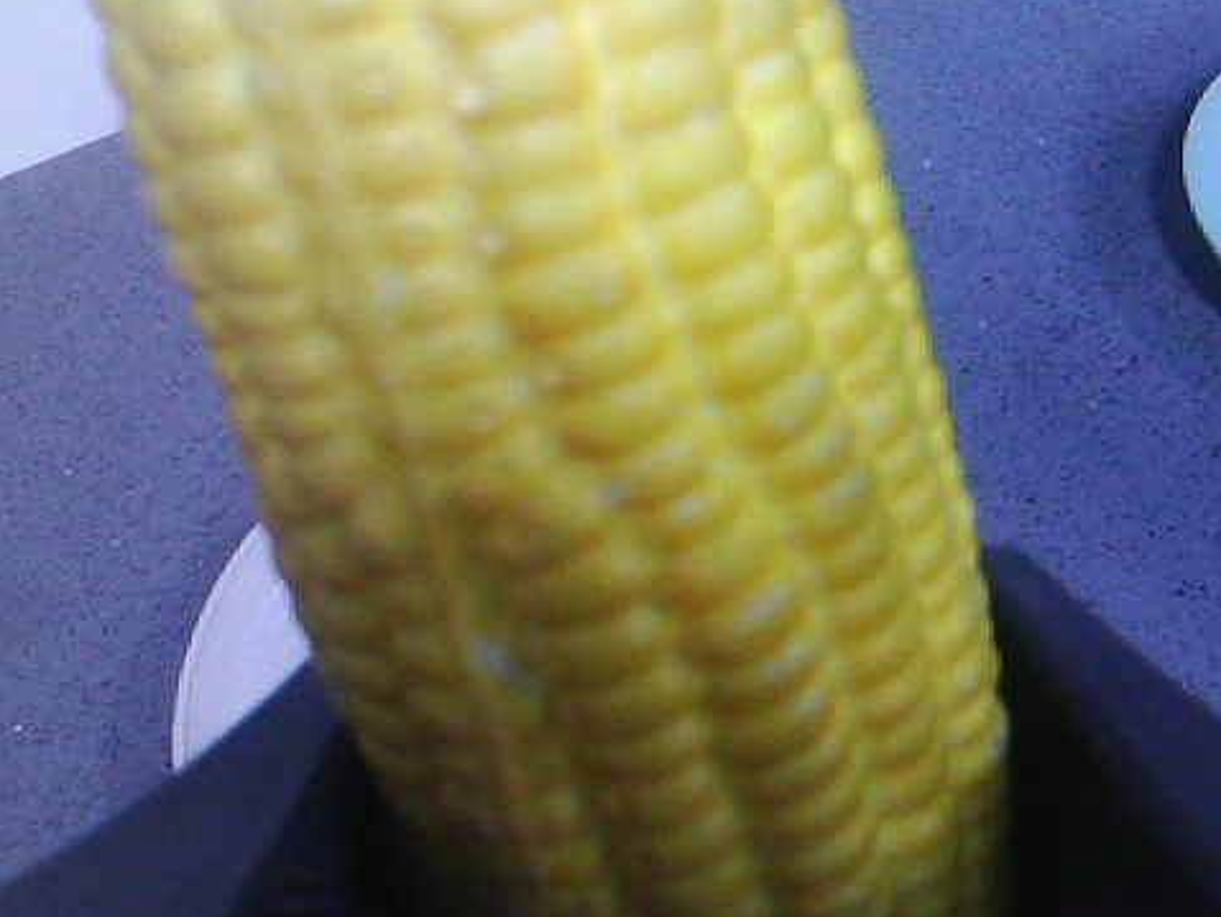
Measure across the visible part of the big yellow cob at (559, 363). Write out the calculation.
Real span ≈ 4.4 cm
Opposite edges: (245, 448), (906, 270)
Span in pixels = √((906 - 245)² + (448 - 270)²) = 685 px
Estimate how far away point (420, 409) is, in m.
0.073
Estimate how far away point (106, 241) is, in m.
0.571
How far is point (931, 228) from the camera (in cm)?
49.6
